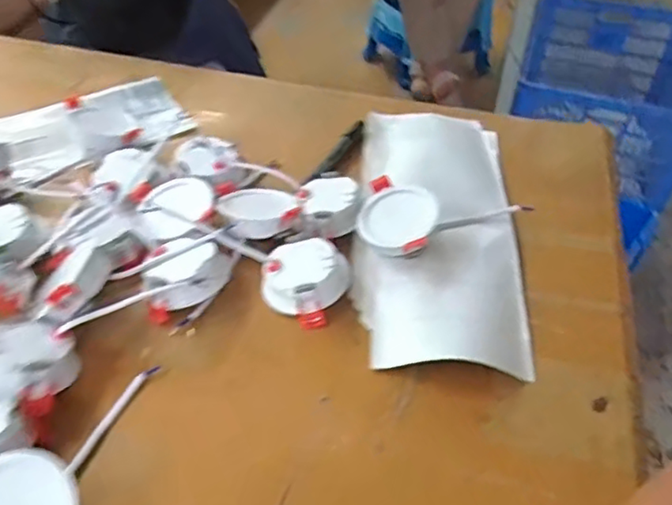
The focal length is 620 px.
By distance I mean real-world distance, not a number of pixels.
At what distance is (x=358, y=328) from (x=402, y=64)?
2.165 meters

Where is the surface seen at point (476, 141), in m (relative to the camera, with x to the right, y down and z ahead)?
(0.156, -0.123, 0.687)

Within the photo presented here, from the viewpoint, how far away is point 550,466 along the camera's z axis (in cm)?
41.0

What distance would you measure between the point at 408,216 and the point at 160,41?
985 millimetres

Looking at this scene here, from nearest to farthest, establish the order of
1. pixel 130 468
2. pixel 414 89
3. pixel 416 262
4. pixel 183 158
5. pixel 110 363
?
pixel 130 468
pixel 110 363
pixel 416 262
pixel 183 158
pixel 414 89

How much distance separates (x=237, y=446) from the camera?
0.424 meters

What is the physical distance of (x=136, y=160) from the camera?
1.968ft

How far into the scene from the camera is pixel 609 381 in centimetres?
45.7

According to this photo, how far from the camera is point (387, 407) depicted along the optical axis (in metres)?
0.442

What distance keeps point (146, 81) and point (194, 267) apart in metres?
0.369

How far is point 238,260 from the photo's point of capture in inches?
20.69

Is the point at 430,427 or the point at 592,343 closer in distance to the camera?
the point at 430,427

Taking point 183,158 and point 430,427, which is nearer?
point 430,427

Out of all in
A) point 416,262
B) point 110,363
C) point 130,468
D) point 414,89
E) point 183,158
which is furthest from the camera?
point 414,89

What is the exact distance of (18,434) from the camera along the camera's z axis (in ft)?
1.278

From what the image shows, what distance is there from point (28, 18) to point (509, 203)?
1060 millimetres

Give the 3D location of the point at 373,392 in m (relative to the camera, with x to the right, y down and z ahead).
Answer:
(0.027, 0.102, 0.452)

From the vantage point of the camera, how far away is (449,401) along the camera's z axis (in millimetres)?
444

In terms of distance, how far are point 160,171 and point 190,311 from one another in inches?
7.00

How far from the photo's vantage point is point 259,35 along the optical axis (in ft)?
8.825

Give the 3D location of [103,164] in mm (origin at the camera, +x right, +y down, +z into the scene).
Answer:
(-227, -86, 604)

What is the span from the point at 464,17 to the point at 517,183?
164.0 cm
